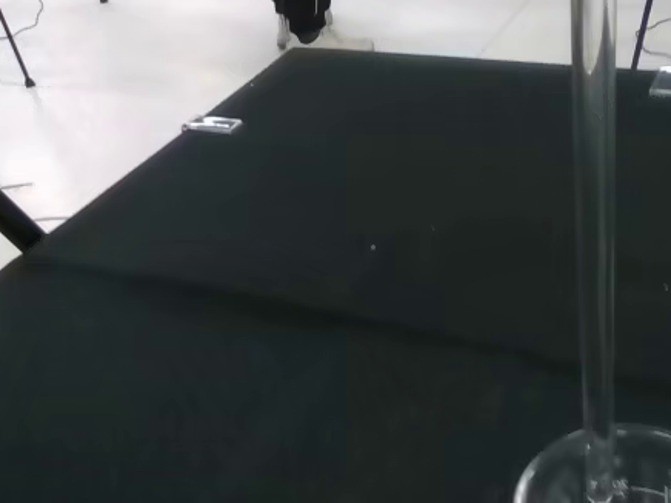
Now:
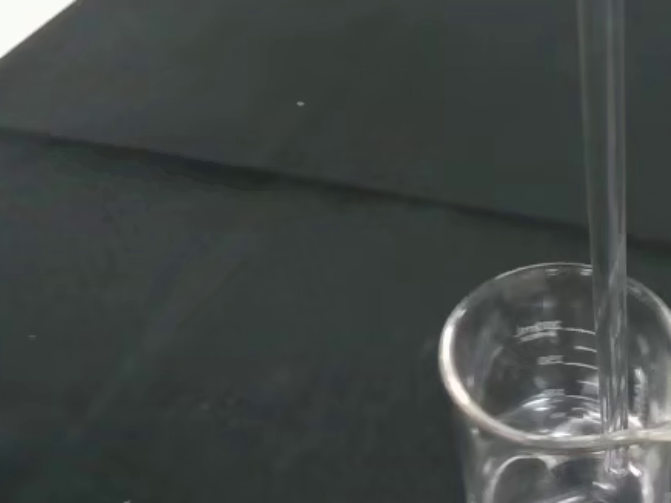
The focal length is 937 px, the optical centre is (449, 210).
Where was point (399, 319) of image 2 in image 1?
[466, 465]
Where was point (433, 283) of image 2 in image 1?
[499, 430]
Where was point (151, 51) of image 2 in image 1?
[235, 195]
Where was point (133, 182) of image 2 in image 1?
[215, 321]
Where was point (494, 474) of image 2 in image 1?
out of view
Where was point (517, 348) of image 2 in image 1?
out of view
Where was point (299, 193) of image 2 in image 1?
[370, 335]
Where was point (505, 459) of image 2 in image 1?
out of view
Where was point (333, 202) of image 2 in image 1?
[402, 345]
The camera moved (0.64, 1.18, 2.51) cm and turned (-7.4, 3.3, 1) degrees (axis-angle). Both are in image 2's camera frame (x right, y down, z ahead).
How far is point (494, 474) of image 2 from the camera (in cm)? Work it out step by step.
Match in image 1: out of view, so can't triangulate
Estimated depth ≈ 28.8 cm
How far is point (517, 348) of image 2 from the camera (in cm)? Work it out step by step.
Match in image 1: out of view, so can't triangulate
Estimated depth ≈ 29.8 cm
